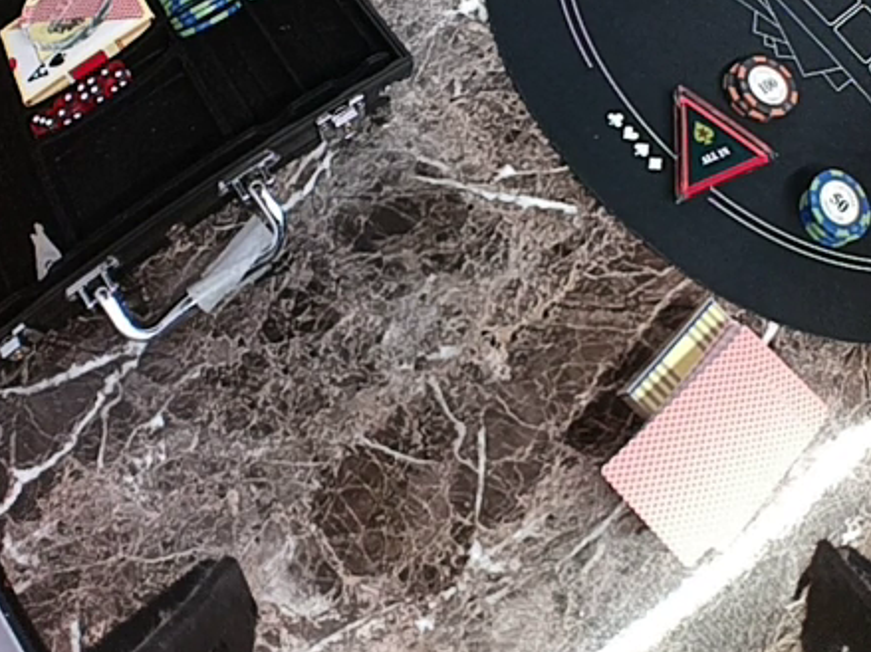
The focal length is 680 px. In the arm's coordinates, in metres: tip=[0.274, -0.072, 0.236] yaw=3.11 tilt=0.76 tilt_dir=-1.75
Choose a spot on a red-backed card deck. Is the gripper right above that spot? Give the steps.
Red-backed card deck: at (703, 466)
Going straight down, the gripper lands at: (459, 508)
Error right in the image ≈ 0.107 m
Error up in the image ≈ 0.016 m
Image right, in the arm's axes = (cos(yaw), sin(yaw)) = (cos(3.11), sin(3.11)) = (-1.000, 0.032)
Image up, in the arm's axes = (-sin(yaw), cos(yaw)) = (-0.032, -1.000)
Move = error right × image right + error up × image up = 0.107 × (-1.000, 0.032) + 0.016 × (-0.032, -1.000) = (-0.108, -0.013) m
Goal = tip + move = (0.274, -0.072) + (-0.108, -0.013) = (0.166, -0.085) m
Length of the move = √((-0.108)² + (-0.013)²) = 0.109 m
Lined up (within 0.02 m)? 0.109 ≥ 0.02, so no
